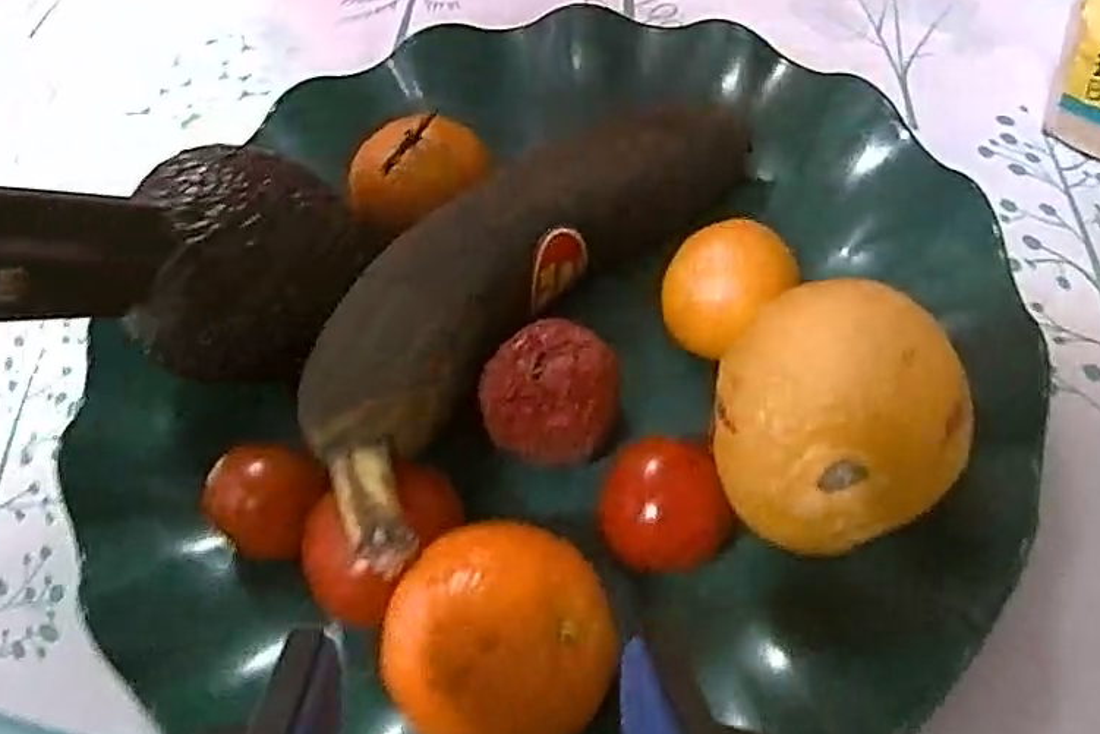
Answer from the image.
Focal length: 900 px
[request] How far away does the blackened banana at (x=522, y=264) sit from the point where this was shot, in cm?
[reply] 20.1cm.
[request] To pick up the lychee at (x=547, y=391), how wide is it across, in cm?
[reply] 3.0cm.
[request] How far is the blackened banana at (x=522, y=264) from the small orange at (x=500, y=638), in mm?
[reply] 88mm.
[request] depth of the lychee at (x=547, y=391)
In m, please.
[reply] 0.185m.
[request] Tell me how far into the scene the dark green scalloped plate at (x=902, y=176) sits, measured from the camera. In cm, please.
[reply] 20.6cm.
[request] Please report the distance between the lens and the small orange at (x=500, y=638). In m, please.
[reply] 0.151m.
